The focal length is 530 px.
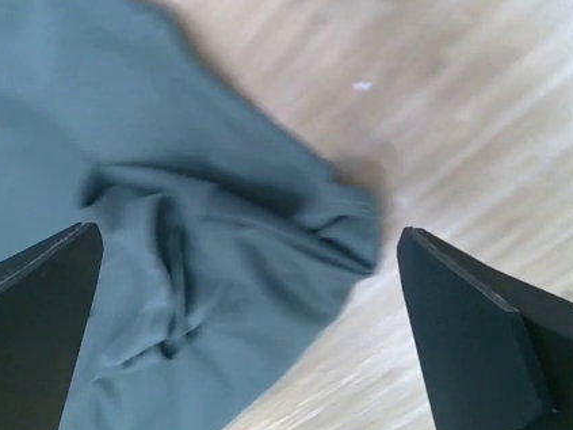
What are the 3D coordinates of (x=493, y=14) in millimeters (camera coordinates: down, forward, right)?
(-79, 207, 81)

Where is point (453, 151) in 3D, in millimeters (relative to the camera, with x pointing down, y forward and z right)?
(-28, 230, 71)

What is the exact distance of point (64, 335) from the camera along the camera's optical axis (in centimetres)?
12.1

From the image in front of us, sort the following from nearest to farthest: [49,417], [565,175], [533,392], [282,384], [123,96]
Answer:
1. [533,392]
2. [49,417]
3. [565,175]
4. [123,96]
5. [282,384]

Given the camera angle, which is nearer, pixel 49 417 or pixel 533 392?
pixel 533 392

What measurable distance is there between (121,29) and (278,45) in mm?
91

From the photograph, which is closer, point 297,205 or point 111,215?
point 297,205

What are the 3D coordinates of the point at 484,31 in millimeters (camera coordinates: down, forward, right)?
(-73, 210, 79)

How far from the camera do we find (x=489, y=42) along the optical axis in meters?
0.210

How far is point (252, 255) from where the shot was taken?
0.265 meters

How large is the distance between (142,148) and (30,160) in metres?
0.094

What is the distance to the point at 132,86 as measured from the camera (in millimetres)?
280

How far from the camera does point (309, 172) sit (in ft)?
0.841

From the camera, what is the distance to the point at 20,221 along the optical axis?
1.163 ft

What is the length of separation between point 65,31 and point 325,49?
0.506 ft

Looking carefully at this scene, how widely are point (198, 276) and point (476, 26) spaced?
186 mm

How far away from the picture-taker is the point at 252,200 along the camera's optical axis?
0.273 metres

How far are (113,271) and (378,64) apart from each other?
19.5cm

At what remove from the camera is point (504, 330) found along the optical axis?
90 mm

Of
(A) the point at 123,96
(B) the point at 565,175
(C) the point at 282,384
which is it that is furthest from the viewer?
(C) the point at 282,384

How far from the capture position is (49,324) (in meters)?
0.113

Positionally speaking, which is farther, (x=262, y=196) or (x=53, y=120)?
(x=53, y=120)

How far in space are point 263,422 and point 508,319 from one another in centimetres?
26.6
